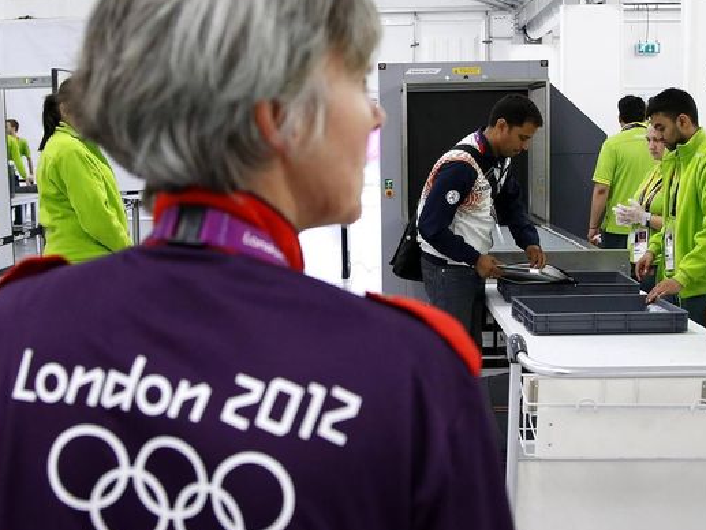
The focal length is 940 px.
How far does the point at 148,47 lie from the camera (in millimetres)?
676

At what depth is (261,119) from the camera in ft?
2.21

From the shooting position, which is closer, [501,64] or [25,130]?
[501,64]

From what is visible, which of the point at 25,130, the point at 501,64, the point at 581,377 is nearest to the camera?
the point at 581,377

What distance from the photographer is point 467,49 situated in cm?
1691

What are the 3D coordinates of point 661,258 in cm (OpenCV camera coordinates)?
(129, -3, 394)

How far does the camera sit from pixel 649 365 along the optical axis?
233 cm

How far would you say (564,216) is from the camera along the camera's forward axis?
5572mm

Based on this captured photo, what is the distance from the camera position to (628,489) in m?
2.49

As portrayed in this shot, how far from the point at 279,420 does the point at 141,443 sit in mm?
103

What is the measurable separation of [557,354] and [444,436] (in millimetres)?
1910

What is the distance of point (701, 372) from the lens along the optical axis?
2.30 m

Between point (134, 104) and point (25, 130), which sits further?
point (25, 130)

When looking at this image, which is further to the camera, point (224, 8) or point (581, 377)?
point (581, 377)

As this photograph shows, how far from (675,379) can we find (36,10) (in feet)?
47.7

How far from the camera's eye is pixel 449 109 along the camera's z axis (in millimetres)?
5641

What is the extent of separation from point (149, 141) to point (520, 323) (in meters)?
2.46

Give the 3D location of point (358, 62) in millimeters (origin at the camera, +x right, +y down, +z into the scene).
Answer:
(4, -157, 734)

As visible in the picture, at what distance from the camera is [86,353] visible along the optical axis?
0.66m

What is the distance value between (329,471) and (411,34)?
16752 millimetres

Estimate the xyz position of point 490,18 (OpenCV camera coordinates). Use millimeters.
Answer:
(2433, -4347, 16730)

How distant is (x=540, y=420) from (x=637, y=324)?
0.58m

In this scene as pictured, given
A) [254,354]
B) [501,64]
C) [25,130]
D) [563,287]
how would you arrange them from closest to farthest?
1. [254,354]
2. [563,287]
3. [501,64]
4. [25,130]
